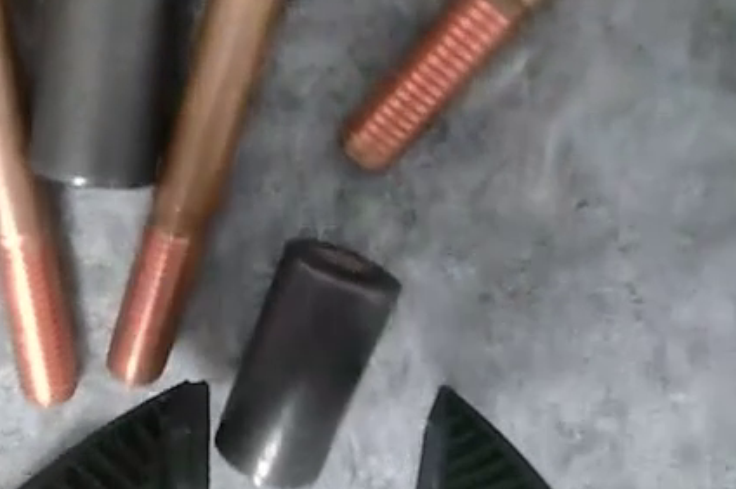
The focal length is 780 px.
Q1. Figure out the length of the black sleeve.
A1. Around 1.5 inches, longest side.

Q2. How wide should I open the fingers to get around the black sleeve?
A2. Approximately 0.7 inches.

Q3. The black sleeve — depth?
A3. 4.3 inches.

